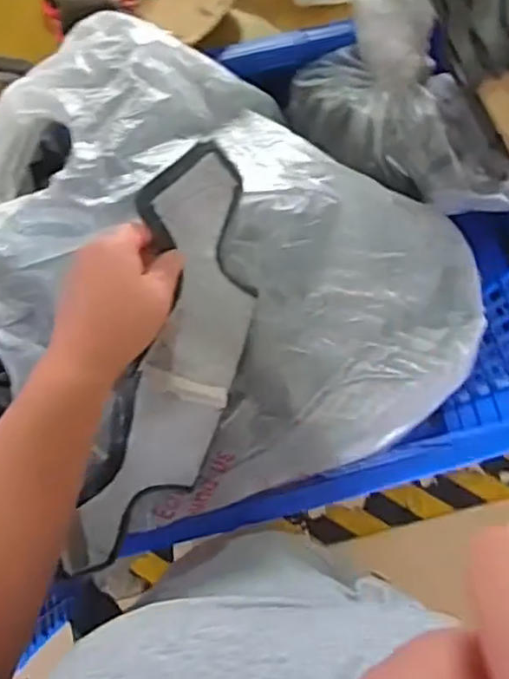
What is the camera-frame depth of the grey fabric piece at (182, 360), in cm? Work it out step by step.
Opposite edges: (193, 146), (111, 563)
Real size across the line of sight ≈ 32.3 cm
Size in pixels = √((193 - 111)² + (563 - 146)²) = 425 px
Focal length ≈ 640 px
Distance = focal length × real size / size in pixels = 640 × 32.3 / 425 = 48.6 cm
